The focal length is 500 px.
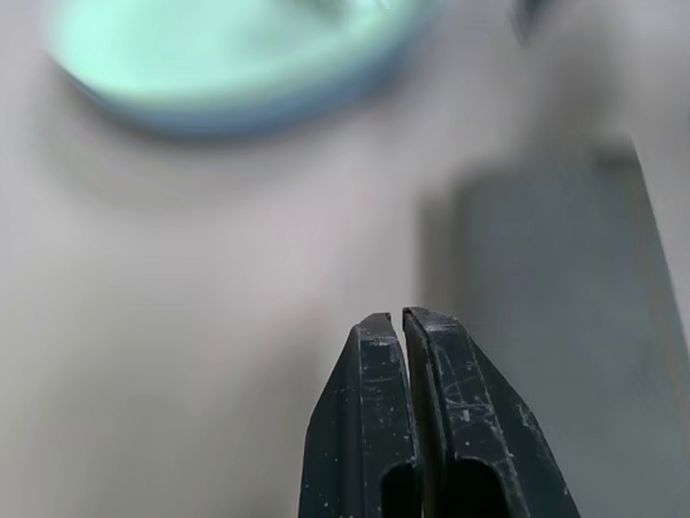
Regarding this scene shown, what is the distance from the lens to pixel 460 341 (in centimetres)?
7.9

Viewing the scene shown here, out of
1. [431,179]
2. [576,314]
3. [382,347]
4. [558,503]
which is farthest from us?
[431,179]

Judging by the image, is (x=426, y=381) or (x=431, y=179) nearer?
(x=426, y=381)

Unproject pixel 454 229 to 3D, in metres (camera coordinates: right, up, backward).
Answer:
(0.039, 0.011, -0.178)

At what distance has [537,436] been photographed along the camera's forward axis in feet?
0.212

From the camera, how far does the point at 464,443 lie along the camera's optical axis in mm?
62

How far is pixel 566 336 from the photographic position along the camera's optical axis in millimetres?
150

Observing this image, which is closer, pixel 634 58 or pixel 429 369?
pixel 429 369

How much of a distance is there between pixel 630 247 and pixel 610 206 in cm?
1.7

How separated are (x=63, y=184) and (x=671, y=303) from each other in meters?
0.248

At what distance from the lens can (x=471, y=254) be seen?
0.171 m

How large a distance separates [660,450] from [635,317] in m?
0.040

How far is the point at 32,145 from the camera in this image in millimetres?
245

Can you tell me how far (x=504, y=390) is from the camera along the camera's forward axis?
0.071 meters

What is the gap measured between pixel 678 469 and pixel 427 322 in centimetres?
9.9

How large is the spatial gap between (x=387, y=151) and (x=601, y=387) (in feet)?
0.385

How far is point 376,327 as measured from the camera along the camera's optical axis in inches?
3.41

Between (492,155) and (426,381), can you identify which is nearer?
(426,381)

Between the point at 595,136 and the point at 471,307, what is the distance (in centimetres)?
9.0

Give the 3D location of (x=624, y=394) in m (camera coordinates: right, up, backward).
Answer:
(0.081, -0.039, -0.140)

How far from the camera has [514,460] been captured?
0.061 metres

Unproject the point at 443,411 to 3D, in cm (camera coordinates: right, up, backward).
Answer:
(1.3, -2.1, -6.7)

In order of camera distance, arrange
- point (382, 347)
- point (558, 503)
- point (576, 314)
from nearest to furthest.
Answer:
1. point (558, 503)
2. point (382, 347)
3. point (576, 314)
